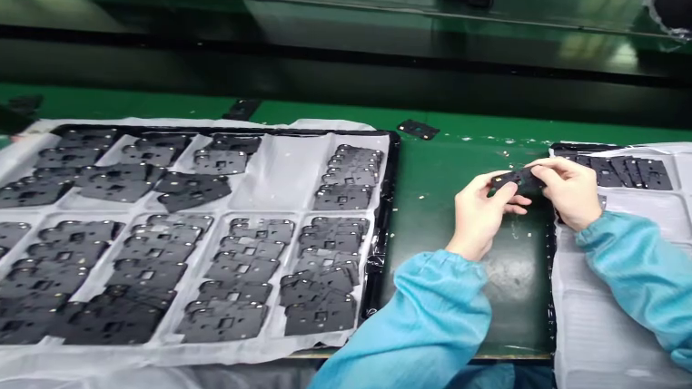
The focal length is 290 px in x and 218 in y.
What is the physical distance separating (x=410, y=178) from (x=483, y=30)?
830 mm

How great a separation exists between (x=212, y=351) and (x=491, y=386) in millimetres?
294

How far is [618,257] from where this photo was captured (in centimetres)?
22.1

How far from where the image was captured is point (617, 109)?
766 millimetres

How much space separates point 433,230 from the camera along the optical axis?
0.384m

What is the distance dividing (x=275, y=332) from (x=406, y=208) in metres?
0.226

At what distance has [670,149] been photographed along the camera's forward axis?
0.909ft

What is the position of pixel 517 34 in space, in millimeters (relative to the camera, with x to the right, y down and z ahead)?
(502, -687, 767)

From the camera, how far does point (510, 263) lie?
32.8 centimetres

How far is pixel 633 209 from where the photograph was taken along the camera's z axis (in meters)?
0.272

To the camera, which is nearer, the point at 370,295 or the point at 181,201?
the point at 370,295

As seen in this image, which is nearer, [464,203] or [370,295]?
[464,203]

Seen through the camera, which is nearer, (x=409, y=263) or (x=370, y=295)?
(x=409, y=263)

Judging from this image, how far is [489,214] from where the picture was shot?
0.288 m

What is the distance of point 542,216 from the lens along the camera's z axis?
34.4 cm

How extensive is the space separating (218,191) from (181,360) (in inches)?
9.87

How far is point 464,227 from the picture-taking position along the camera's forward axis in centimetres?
29.7

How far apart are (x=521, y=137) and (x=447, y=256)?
1.123 feet

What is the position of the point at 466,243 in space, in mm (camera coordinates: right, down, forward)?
(121, 73, 291)

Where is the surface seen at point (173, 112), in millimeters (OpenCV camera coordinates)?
(-272, -192, 679)

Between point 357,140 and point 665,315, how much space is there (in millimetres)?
503
